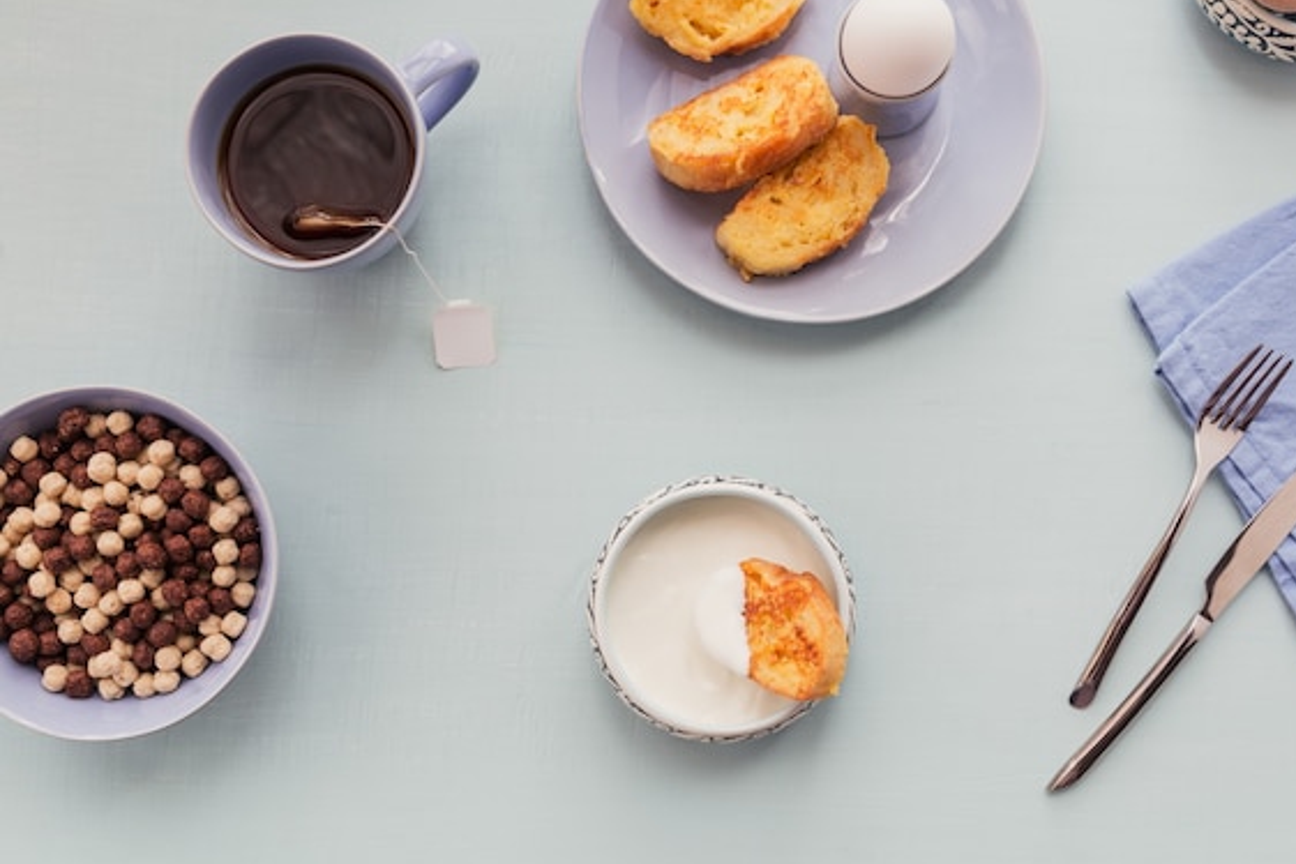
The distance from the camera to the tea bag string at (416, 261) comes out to 90.7 cm.
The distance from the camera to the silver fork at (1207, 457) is 92.2 cm.
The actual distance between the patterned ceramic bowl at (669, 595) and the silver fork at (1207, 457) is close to 24.7 cm.
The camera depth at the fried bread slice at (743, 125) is 89.4 cm.
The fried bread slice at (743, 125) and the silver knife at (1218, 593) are 29.3 cm apart.
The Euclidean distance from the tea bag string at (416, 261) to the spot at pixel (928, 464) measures 24.3 cm.
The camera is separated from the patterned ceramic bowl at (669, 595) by 89.7 cm.
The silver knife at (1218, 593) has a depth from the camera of 91.9 cm.
